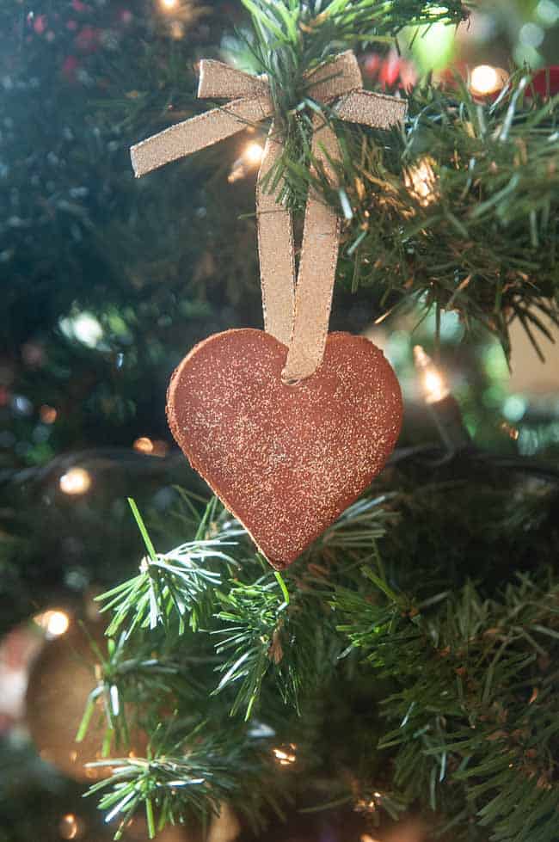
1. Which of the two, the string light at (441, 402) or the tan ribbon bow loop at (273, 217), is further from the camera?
string light
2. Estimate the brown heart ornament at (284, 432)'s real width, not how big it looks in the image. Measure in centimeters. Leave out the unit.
5.9
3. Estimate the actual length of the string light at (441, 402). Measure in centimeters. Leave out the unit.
4.0
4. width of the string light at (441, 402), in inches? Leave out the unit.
0.4
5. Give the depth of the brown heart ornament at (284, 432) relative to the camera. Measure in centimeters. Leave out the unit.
30.2
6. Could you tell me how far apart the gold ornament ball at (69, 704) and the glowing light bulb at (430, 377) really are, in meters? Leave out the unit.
0.167
